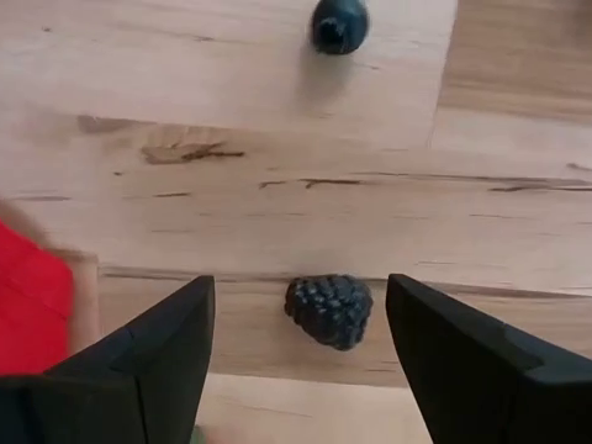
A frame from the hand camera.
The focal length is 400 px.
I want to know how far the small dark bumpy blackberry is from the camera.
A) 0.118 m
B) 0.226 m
A
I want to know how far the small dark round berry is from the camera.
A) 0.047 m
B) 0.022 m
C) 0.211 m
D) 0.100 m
D
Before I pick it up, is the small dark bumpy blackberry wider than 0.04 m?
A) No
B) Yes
A
